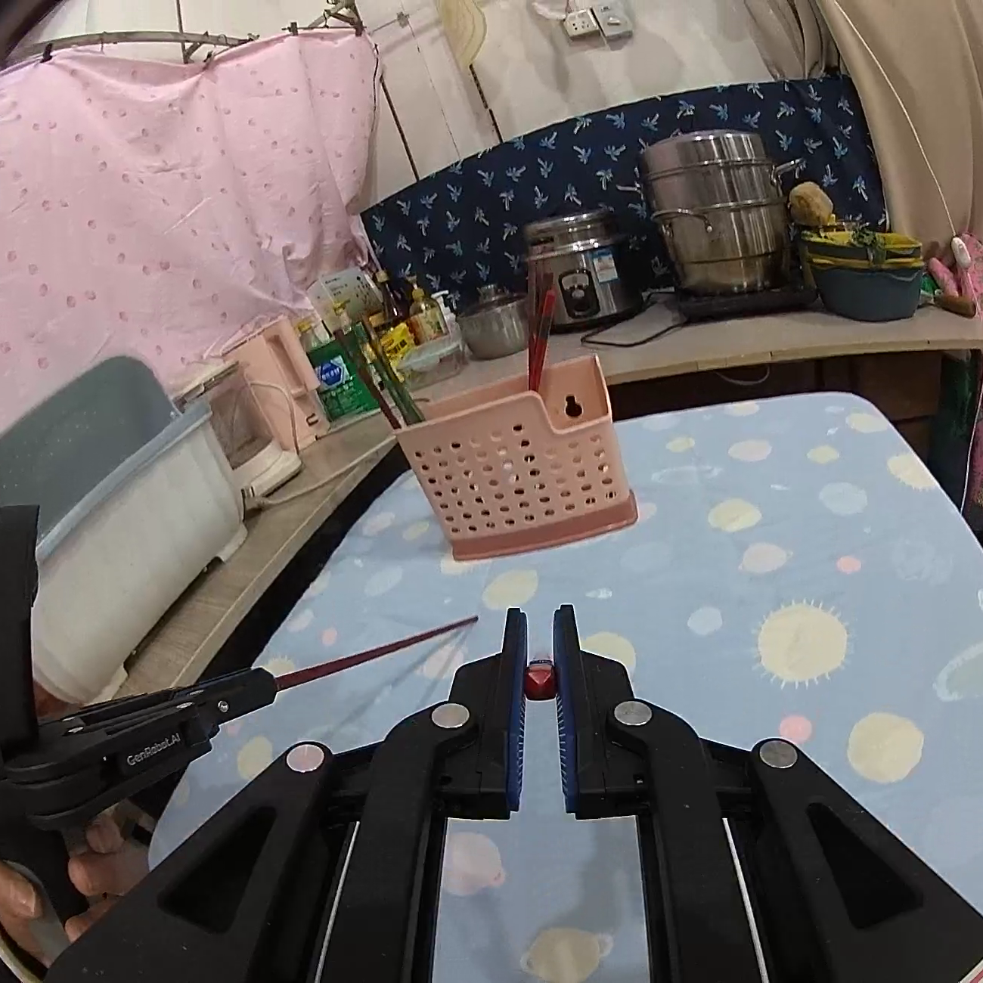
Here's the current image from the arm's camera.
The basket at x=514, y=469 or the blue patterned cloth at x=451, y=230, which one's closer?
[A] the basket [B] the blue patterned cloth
[A]

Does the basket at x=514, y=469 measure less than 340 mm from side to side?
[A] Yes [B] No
[A]

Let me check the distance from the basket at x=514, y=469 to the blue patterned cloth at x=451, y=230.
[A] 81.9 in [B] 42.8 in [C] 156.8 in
[B]

